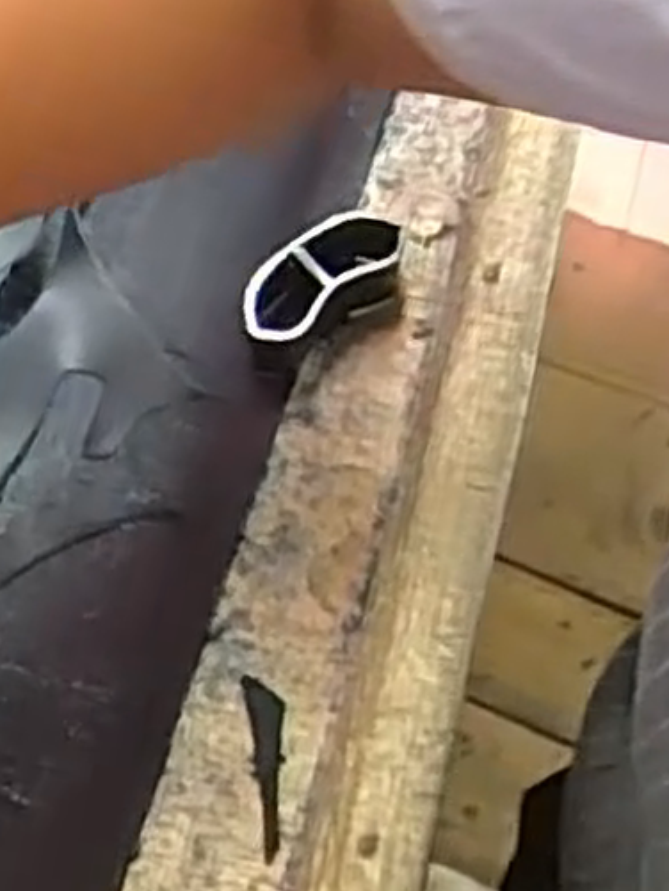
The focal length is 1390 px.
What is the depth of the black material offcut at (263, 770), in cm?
50.3
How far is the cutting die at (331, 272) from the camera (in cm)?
58.6
